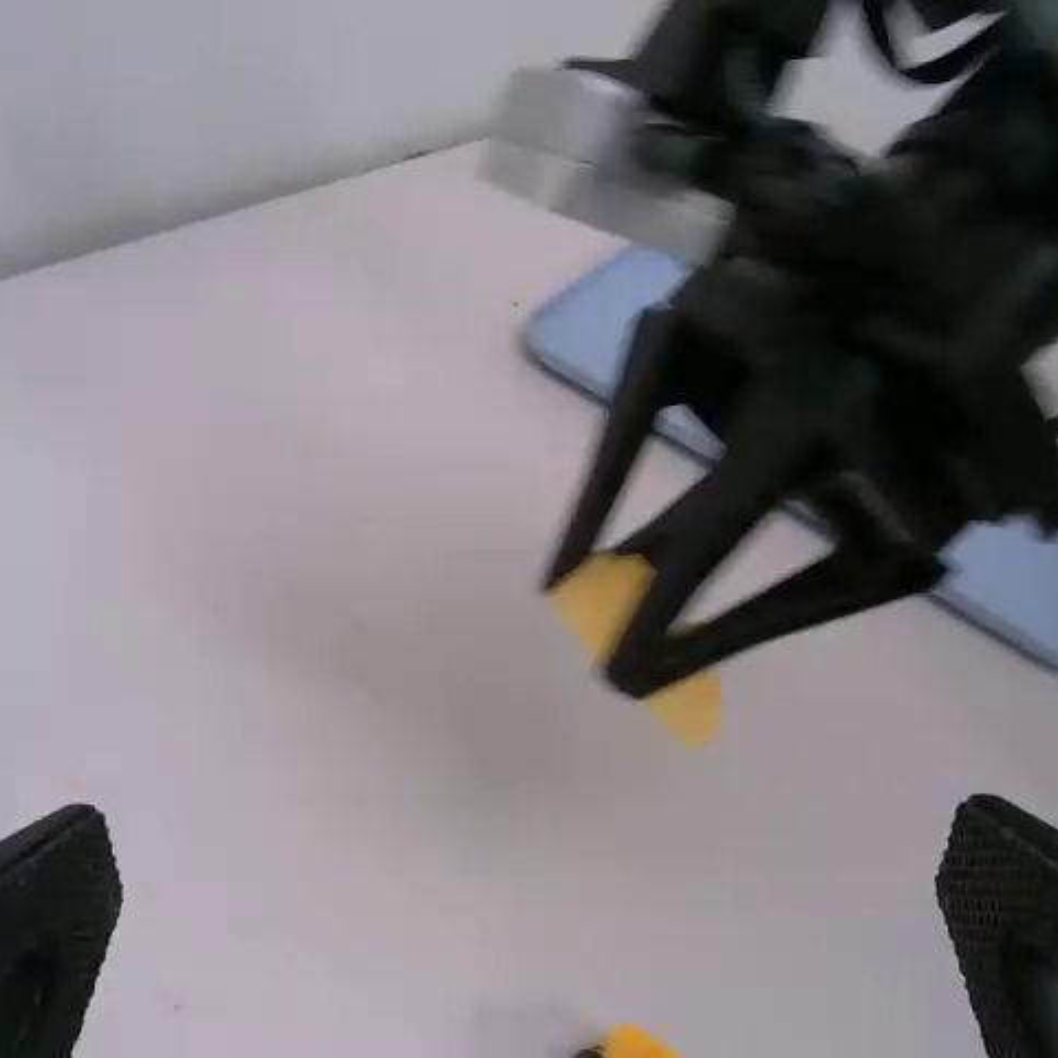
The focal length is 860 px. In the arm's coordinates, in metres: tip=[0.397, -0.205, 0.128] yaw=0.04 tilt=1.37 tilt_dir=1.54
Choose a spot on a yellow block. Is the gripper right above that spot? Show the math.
Yellow block: pixel (602, 602)
Going straight down, the gripper lands: below the picture
Gap right in the picture ~ 0.038 m
Gap up in the picture ~ 0.112 m
Picture right, in the arm's axes = (cos(yaw), sin(yaw)) = (cos(0.04), sin(0.04)) = (0.999, 0.040)
Picture up, in the arm's axes = (-sin(yaw), cos(yaw)) = (-0.040, 0.999)
Move = gap right * picture right + gap up * picture up = 0.038 * (0.999, 0.040) + 0.112 * (-0.040, 0.999) = (0.033, 0.113) m
Goal = tip + move = (0.397, -0.205) + (0.033, 0.113) = (0.430, -0.092) m
Length of the move = sqrt(0.033**2 + 0.113**2) = 0.118 m
Lined up (within 0.02 m)? 0.118 >= 0.02, so no
